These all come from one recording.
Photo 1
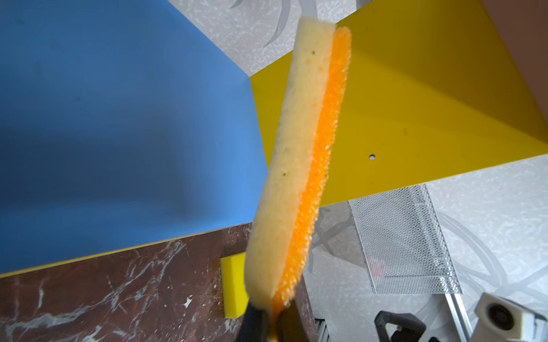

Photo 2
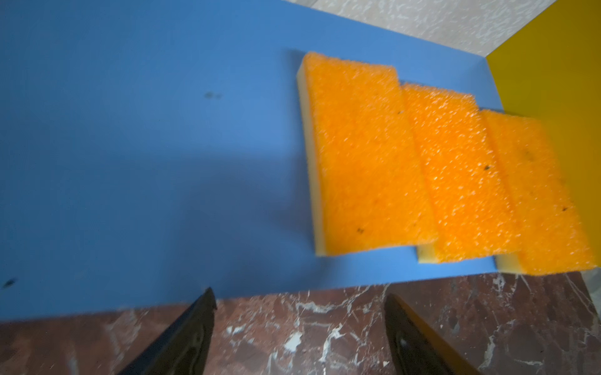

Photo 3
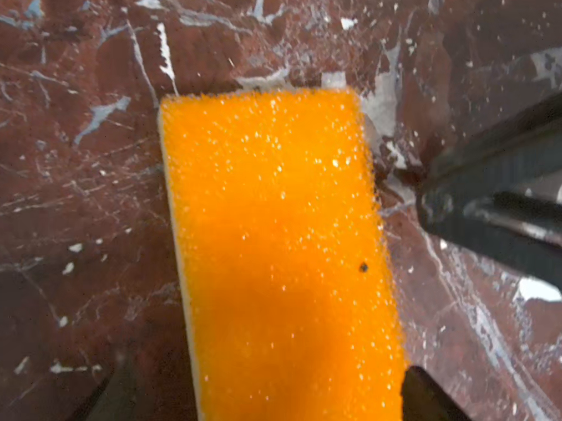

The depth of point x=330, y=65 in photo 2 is 14 cm.
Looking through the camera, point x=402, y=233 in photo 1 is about 55 cm away.
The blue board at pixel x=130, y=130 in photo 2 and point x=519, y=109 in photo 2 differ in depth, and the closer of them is the blue board at pixel x=130, y=130 in photo 2.
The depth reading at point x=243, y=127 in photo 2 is 13 cm.
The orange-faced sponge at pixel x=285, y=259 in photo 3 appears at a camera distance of 12 cm.
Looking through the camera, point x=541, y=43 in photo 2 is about 19 cm away.
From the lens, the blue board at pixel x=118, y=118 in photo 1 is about 11 cm away.
